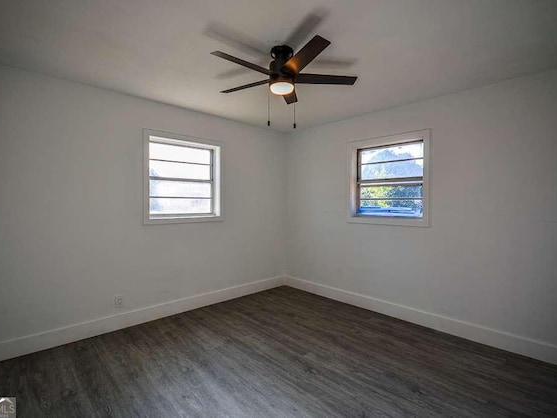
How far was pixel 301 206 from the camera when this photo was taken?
4718mm

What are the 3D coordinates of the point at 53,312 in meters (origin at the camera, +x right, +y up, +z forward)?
(-2.17, -1.00, 2.75)

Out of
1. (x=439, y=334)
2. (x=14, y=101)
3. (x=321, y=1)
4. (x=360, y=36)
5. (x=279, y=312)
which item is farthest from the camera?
(x=279, y=312)

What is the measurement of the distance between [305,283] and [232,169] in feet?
6.97

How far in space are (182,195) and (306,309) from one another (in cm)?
223

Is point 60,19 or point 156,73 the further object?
point 156,73

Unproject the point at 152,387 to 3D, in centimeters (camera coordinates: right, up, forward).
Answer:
(-95, -135, 217)

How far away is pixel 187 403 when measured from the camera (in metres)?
2.01

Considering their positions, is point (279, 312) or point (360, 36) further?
point (279, 312)

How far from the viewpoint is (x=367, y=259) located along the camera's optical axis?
388 cm

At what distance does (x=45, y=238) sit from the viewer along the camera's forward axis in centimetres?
270

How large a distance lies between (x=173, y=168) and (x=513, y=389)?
3.95 metres

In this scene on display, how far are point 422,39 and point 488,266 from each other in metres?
2.25

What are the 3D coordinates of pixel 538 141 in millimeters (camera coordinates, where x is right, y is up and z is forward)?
(2354, 612, 2662)

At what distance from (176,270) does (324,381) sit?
7.28ft

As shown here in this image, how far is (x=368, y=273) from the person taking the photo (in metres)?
3.87

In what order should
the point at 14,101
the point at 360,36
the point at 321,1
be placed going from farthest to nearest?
the point at 14,101 → the point at 360,36 → the point at 321,1

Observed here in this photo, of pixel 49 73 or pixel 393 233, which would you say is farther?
pixel 393 233

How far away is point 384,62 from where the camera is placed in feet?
8.10

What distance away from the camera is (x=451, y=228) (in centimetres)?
318

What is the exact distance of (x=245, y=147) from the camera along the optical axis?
437cm

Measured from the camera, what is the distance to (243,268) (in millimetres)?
4382

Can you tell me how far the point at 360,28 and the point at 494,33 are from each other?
3.10 feet
